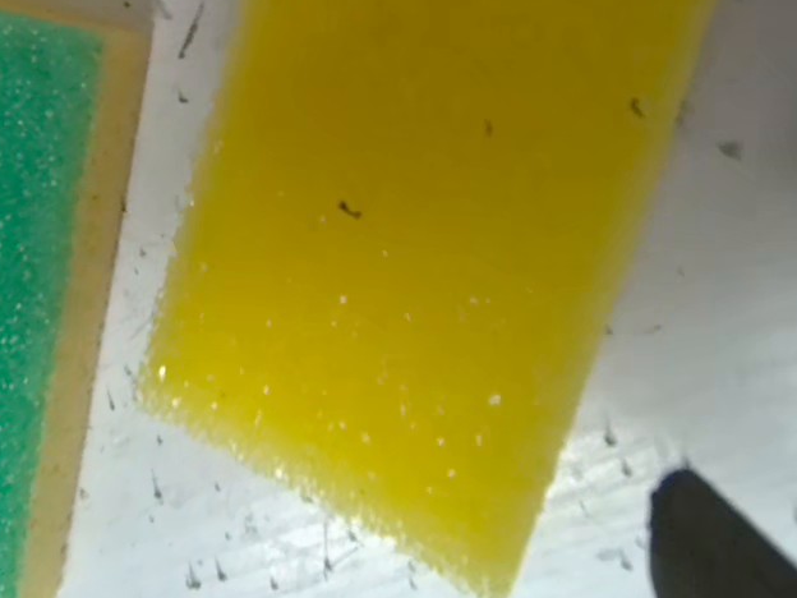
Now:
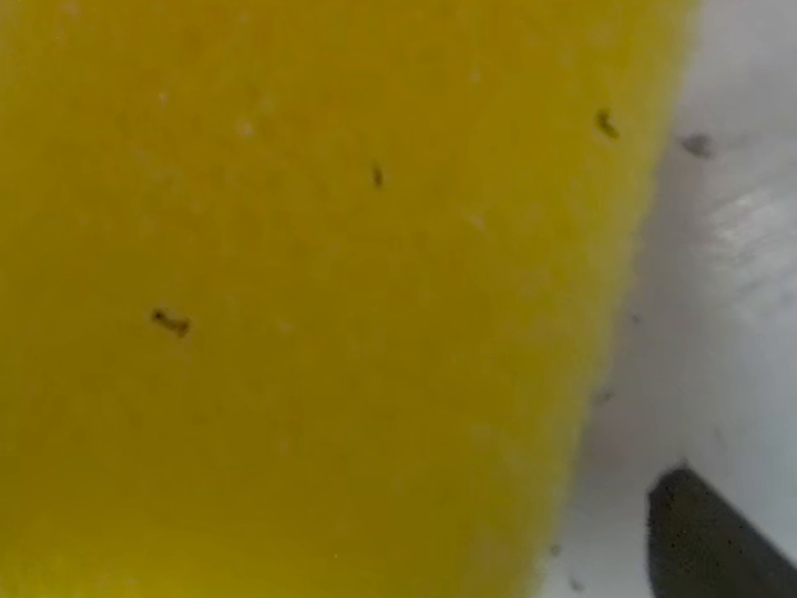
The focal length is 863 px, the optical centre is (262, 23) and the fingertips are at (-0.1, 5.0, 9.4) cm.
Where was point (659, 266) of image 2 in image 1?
[699, 233]
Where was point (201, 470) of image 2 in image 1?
[359, 311]
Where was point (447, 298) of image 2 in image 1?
[529, 212]
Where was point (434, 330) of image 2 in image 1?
[519, 232]
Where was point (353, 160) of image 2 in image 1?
[474, 117]
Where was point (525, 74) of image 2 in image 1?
[589, 72]
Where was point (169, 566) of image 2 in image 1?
[331, 375]
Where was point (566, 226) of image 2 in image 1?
[607, 169]
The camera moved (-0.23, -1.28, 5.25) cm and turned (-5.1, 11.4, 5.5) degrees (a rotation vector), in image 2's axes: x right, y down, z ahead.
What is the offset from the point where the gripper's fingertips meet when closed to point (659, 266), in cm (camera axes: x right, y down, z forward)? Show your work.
Match in image 1: (699, 233)
Lens distortion: small
Corrected for the turn = (699, 233) rotated by (5.1, -11.4, -5.5) degrees = (509, 109)
Parallax in y = 109 − 266 = -157 px
Pixels from centre = 109 − 23 = 86 px
Depth = (focal length × move down − pixels from centre × move ahead) ÷ parallax = (863 × (-1.28) − 86 × 5.25) ÷ (-157) = (-1104.64 − 451.5) ÷ (-157) = -1556.14 ÷ (-157) = 9.9 cm
Right of the camera ≈ 4.5 cm
Down from the camera ≈ 2.6 cm
Offset = (right, down, depth) − fingertips = (4.5, 2.6, 9.9) − (-0.1, 5.0, 9.4) = (4.6, -2.4, 0.5) cm
Between the fingers? no
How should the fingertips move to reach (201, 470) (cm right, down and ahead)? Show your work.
Match in image 1: (359, 311)
Lens distortion: small
Corrected for the turn = (359, 311) rotated by (5.1, -11.4, -5.5) degrees = (209, 224)
Parallax in y = 224 − 470 = -246 px
Pixels from centre = 224 − 23 = 201 px
Depth = (focal length × move down − pixels from centre × move ahead) ÷ parallax = (863 × (-1.28) − 201 × 5.25) ÷ (-246) = (-1104.64 − 1055.25) ÷ (-246) = -2159.89 ÷ (-246) = 8.8 cm
Right of the camera ≈ -0.6 cm
Down from the camera ≈ 4.3 cm
Offset = (right, down, depth) − fingertips = (-0.6, 4.3, 8.8) − (-0.1, 5.0, 9.4) = (-0.5, -0.7, -0.6) cm
Between the fingers? yes
